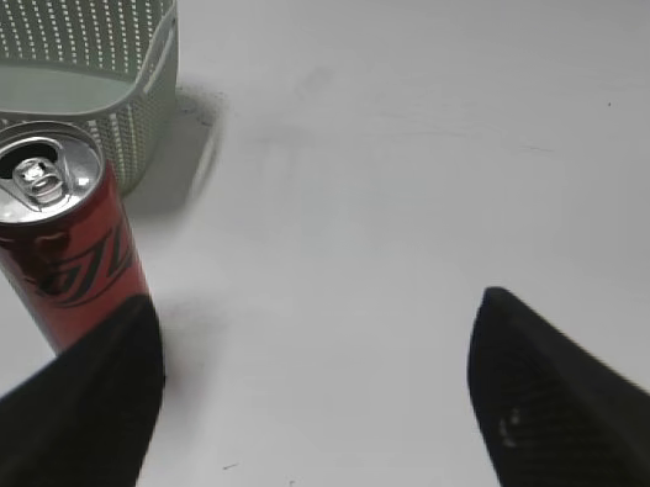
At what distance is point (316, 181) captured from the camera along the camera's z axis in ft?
1.357

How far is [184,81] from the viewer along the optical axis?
47.1cm

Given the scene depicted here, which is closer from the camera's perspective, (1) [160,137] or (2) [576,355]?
(2) [576,355]

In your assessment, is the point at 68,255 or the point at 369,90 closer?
the point at 68,255

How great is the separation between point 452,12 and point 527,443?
51.4 cm

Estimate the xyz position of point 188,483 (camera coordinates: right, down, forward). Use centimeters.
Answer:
(-6.5, 11.3, 29.4)

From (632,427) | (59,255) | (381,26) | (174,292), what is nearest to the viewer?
(632,427)

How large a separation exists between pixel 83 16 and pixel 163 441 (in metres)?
0.305

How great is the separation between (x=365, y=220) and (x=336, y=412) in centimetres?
13.0

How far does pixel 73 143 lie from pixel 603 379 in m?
0.201

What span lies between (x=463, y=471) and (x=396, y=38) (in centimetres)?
36.0

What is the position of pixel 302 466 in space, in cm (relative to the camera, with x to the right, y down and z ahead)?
(-1.1, 10.8, 30.1)

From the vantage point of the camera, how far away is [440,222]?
39.6cm

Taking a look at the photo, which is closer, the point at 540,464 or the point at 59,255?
the point at 540,464

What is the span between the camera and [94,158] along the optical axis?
0.734 feet

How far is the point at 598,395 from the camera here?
84mm

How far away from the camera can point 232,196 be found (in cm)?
40.2

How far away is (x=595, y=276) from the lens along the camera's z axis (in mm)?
375

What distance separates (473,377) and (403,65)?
41.3 cm

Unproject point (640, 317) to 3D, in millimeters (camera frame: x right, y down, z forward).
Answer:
(185, 43, 359)

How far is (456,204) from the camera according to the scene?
0.406m

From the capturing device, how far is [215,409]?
31.6 cm

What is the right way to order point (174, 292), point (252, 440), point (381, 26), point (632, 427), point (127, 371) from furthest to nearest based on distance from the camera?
point (381, 26), point (174, 292), point (252, 440), point (127, 371), point (632, 427)
